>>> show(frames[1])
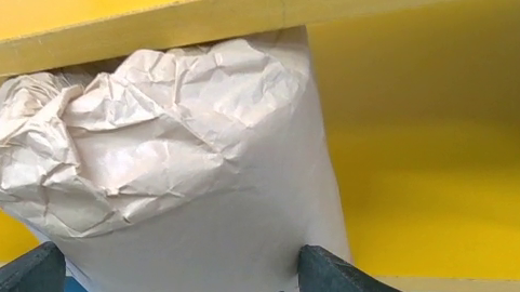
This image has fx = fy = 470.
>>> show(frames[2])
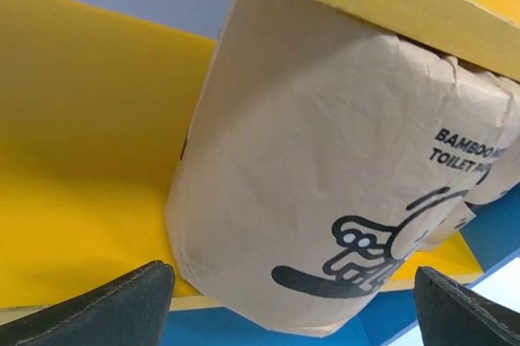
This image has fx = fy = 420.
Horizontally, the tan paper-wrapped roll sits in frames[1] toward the left.
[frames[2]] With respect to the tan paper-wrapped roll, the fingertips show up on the left side of the frame.
